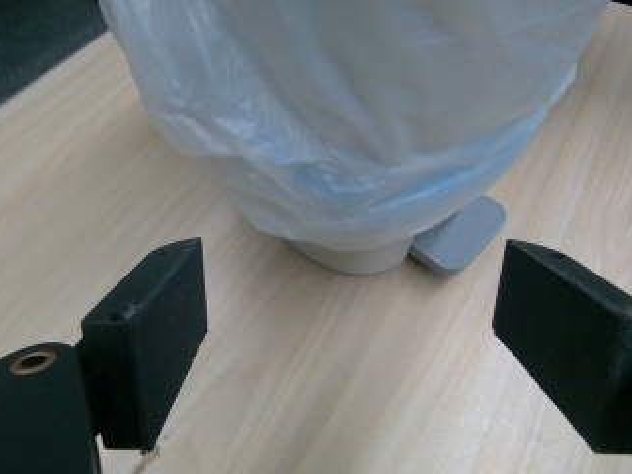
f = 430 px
Q: What's the distance to the pale plastic liner at [360, 109] from the camera position? Report lengths in cm.
A: 16.5 cm
Q: Of the two, the spot at pixel [443, 172] and the spot at pixel [548, 204], which one is farther back?
A: the spot at pixel [548, 204]
Q: Could you estimate how far the spot at pixel [119, 64] is from the camera? Report lengths in cm.
A: 44.0 cm
Q: The spot at pixel [115, 228] or the spot at pixel [490, 336], farther from camera?
A: the spot at pixel [115, 228]
Q: Can you see whether the spot at pixel [186, 386] or the spot at pixel [362, 153] is farther from the camera?
A: the spot at pixel [186, 386]
